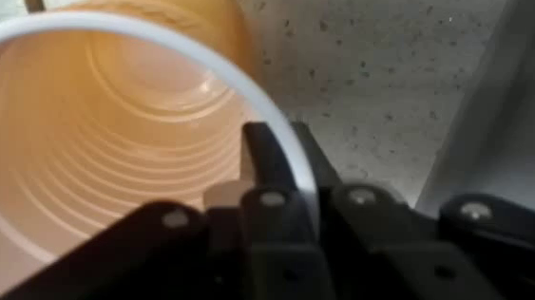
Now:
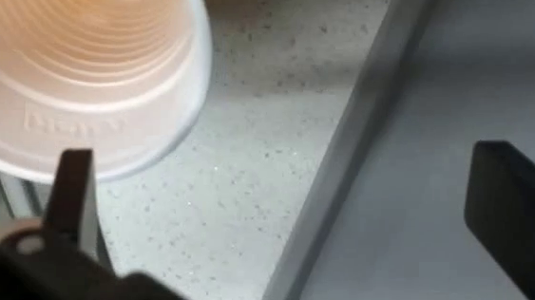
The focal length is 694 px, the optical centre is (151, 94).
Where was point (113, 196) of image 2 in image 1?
hidden
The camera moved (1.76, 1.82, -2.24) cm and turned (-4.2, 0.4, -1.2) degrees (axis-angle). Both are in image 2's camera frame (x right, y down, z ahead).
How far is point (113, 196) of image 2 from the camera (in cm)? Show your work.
Same point in image 1: hidden, so can't triangulate
Depth by eye ≈ 35.9 cm
